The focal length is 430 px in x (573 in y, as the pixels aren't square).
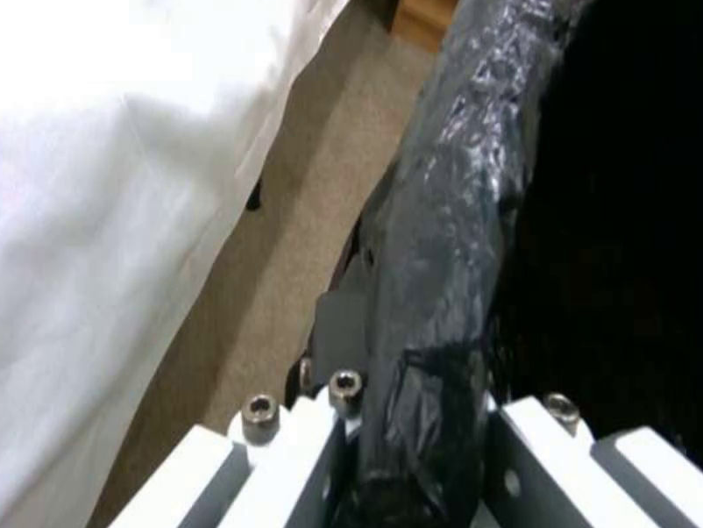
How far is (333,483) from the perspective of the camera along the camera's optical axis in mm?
84

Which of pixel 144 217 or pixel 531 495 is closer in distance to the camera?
pixel 531 495

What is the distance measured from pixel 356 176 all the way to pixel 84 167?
0.727 meters

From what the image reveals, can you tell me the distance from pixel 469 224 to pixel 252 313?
588 mm

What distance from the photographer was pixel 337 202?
0.797 m

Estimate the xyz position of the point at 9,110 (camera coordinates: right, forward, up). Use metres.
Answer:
(-0.088, 0.108, 0.030)

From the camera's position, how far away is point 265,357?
61.2cm

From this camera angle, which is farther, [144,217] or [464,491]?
[144,217]

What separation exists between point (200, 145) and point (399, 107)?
0.847 meters

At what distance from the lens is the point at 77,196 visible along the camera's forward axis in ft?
0.425

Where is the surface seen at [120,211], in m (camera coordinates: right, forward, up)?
(-0.082, 0.150, 0.014)

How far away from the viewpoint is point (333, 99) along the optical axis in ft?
3.081

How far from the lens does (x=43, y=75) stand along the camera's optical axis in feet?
0.380

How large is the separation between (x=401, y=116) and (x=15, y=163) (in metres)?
0.920

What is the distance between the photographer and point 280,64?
0.848ft

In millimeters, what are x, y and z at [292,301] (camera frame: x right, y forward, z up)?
(-93, 670, -44)

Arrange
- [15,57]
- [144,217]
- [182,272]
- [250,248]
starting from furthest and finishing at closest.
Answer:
1. [250,248]
2. [182,272]
3. [144,217]
4. [15,57]

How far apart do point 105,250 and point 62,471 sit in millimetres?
70

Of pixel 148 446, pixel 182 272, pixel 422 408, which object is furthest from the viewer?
pixel 148 446

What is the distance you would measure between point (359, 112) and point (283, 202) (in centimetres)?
28.3

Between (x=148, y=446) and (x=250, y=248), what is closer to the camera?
(x=148, y=446)

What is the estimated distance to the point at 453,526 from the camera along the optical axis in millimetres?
74

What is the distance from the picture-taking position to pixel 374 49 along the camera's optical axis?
1079 millimetres
